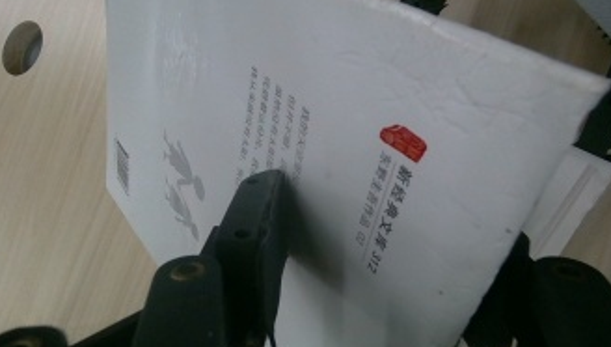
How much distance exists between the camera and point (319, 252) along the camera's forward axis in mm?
98

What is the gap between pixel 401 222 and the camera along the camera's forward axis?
3.13 inches

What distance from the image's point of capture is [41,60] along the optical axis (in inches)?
13.54

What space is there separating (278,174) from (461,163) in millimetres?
47

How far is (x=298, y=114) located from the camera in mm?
96

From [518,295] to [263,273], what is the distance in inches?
1.83

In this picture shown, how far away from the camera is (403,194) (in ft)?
0.257

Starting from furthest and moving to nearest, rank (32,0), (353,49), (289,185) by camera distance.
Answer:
(32,0) → (289,185) → (353,49)

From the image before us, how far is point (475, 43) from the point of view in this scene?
65 mm

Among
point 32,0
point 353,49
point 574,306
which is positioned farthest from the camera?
point 32,0

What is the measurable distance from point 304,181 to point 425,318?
41mm

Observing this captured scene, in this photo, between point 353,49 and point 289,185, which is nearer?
point 353,49

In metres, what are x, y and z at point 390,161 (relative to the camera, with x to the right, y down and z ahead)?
(0.017, -0.002, 0.079)

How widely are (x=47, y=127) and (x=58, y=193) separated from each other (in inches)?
2.27

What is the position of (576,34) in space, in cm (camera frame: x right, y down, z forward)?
(13.7, -7.0, 20.1)

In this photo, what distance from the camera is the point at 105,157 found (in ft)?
0.980

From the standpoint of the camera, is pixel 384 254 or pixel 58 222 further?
pixel 58 222

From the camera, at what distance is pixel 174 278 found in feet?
0.220

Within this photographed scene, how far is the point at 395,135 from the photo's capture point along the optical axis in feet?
0.255

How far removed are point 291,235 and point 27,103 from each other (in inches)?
13.22

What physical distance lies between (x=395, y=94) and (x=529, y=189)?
0.029 metres

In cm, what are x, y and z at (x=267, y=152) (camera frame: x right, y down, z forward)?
(-1.0, -0.6, 11.0)

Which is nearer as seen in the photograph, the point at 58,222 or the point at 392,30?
the point at 392,30
